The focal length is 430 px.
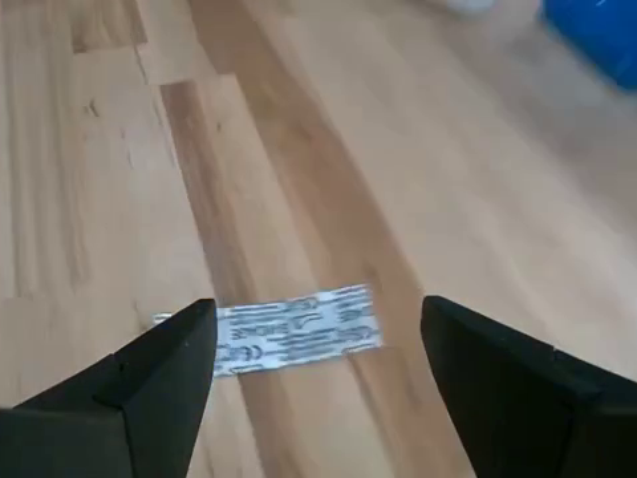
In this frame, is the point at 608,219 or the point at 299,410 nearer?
the point at 299,410

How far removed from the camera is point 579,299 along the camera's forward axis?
8.18 inches

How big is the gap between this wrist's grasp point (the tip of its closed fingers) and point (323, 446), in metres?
0.075

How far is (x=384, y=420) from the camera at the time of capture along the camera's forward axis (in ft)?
0.545

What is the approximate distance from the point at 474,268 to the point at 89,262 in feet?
0.574

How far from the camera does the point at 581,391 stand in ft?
0.209

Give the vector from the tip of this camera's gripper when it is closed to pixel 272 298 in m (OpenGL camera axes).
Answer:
(-0.022, -0.007, -0.075)

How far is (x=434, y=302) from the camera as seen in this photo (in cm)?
10.4

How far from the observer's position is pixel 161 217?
7.75 inches

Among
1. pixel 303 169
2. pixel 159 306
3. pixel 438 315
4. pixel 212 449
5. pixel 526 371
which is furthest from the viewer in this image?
pixel 303 169

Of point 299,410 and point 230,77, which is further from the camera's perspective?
point 230,77

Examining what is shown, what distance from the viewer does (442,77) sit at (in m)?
0.280

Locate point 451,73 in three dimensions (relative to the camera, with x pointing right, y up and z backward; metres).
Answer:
(0.085, 0.106, -0.282)

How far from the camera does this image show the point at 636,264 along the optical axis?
223mm

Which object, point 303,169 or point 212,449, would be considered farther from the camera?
point 303,169

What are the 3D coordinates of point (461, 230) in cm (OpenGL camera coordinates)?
(7.0, 0.4, -21.9)

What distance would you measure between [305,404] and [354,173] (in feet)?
0.389

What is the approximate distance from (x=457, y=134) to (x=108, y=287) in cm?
20.2

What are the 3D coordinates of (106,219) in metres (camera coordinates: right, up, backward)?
(-0.098, 0.009, -0.192)

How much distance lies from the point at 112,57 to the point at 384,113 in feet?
0.544

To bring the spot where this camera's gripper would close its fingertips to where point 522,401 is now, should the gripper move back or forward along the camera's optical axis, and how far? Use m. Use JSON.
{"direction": "back", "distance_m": 0.038}

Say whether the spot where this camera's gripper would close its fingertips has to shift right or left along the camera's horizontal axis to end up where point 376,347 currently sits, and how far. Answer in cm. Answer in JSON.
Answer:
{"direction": "right", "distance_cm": 2.2}

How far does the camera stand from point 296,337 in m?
0.177

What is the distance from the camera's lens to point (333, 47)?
0.922ft

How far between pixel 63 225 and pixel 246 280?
8.8 cm

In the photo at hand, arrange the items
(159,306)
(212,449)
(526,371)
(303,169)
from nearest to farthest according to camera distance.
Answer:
(526,371) → (212,449) → (159,306) → (303,169)

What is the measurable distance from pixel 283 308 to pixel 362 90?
149 mm
